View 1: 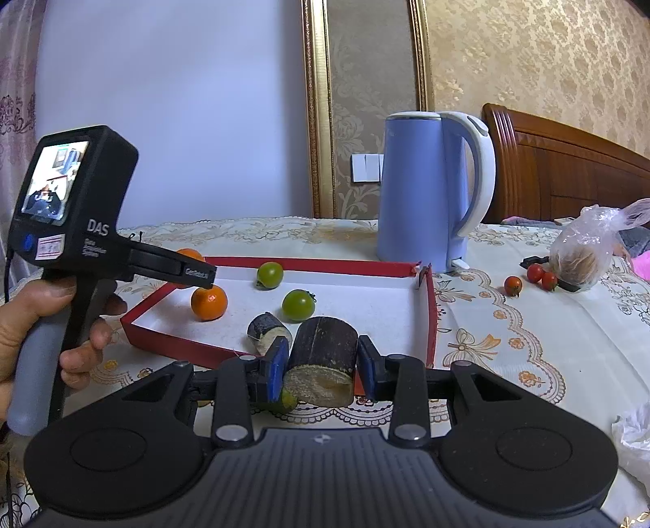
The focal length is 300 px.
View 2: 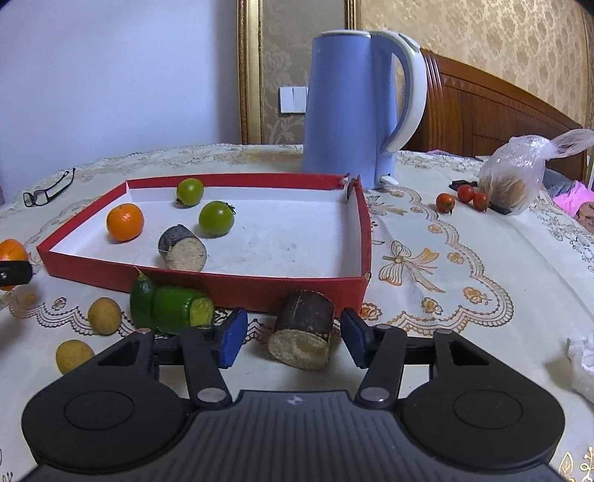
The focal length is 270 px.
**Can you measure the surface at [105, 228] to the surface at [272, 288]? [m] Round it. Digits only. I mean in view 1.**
0.28

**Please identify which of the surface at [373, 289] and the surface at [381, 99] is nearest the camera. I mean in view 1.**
surface at [373, 289]

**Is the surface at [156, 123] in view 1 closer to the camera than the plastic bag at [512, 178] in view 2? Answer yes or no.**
No.

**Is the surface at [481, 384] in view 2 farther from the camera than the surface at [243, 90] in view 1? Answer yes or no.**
No.

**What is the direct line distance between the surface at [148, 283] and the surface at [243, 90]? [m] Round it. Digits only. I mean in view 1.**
0.78

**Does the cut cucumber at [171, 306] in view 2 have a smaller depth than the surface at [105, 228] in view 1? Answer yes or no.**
No.

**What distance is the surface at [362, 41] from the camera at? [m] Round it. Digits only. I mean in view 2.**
0.28

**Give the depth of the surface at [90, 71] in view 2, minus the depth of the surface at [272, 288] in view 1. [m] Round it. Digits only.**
0.27

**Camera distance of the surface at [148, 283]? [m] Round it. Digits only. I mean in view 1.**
0.44

